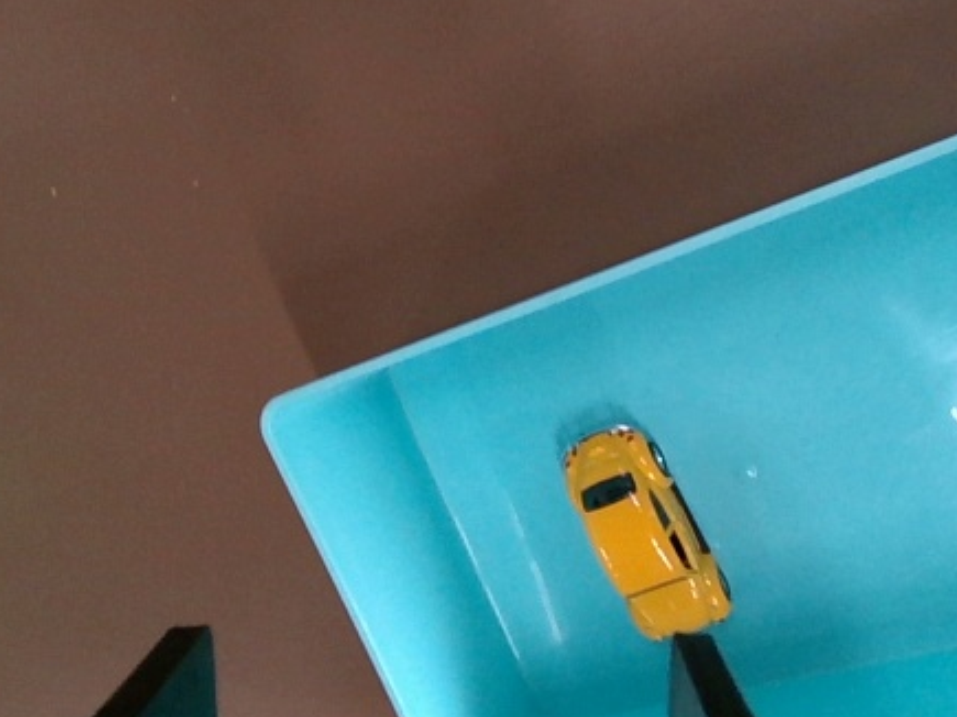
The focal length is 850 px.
For the hand to aim right at the turquoise bin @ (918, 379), up or down according to its camera?
up

Would the gripper have to move left or right to meet the yellow beetle car?
right

In order to align with the turquoise bin, should the arm translate left or right?
right

